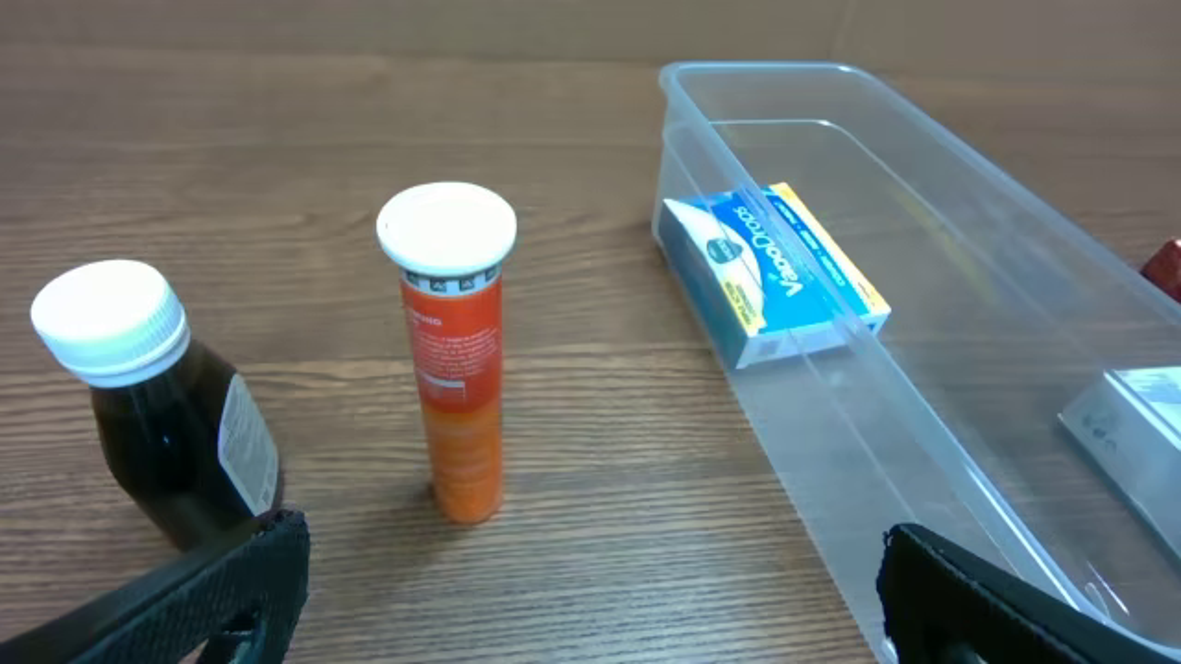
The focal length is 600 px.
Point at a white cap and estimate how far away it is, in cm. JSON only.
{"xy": [107, 312], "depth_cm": 14.9}
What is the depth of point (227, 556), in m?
0.076
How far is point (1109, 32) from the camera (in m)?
0.625
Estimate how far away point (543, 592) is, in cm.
22.2
